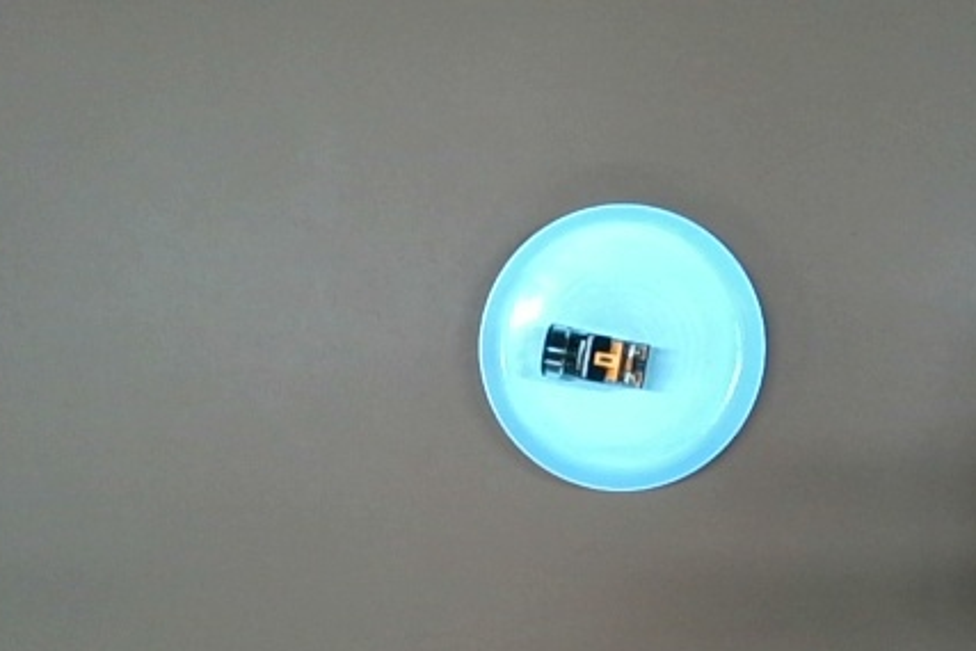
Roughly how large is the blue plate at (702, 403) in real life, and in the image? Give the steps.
Physical size ≈ 18.8 cm
Opposite edges: (622, 204), (622, 492)
Size in the image = 492 − 204 = 288 px
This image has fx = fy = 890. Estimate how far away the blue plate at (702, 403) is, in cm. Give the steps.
Depth = focal length × physical size ÷ size in the image = 890 × 18.8 ÷ 288 = 58.1 cm
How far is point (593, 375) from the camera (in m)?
0.560
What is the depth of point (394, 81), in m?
0.581
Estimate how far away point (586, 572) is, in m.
0.608
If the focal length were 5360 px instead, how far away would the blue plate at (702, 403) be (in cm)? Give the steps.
Depth = focal length × physical size ÷ size in the image = 5360 × 18.8 ÷ 288 = 349.9 cm
